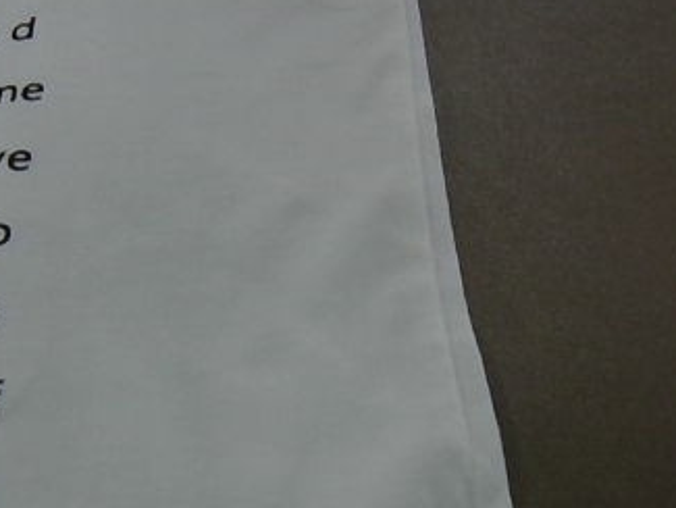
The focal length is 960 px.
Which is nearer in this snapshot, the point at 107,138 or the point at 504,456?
the point at 504,456

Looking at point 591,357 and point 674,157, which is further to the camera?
point 674,157

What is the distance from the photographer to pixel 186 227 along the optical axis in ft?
0.770

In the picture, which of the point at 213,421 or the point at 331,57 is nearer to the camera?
the point at 213,421

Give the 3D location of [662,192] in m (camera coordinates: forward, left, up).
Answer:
(0.238, -0.080, 0.015)

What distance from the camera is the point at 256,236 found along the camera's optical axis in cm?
23.3

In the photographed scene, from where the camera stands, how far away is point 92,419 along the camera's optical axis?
0.207 meters

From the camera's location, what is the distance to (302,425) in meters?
0.205

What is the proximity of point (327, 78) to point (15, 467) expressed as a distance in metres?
0.127

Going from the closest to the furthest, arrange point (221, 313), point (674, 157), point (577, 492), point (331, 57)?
point (577, 492) → point (221, 313) → point (674, 157) → point (331, 57)

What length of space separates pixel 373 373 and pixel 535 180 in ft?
0.223

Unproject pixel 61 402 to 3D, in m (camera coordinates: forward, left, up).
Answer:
(0.209, 0.061, -0.033)

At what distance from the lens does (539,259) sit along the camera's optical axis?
22.9cm

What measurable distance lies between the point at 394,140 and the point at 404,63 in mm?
27

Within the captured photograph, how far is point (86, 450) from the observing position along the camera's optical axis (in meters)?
0.203

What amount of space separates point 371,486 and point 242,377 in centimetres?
3.8

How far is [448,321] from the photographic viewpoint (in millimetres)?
217

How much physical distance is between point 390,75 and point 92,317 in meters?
0.101

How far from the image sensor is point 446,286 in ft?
0.730

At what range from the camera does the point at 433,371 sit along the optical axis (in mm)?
211

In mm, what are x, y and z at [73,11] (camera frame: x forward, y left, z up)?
(276, 74, 67)

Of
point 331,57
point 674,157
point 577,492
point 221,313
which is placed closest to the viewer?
point 577,492

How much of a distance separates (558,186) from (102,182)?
113 millimetres
